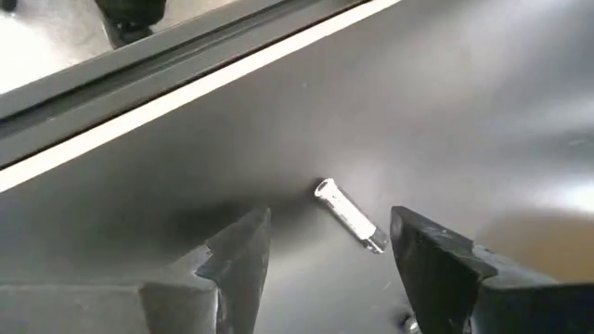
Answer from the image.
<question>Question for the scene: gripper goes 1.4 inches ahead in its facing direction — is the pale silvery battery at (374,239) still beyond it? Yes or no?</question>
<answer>No</answer>
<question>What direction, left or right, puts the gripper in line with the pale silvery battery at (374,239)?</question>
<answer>Right</answer>
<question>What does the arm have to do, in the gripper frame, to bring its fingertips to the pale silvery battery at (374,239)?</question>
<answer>Right 0.9 inches; down 0.9 inches; forward 0.8 inches</answer>
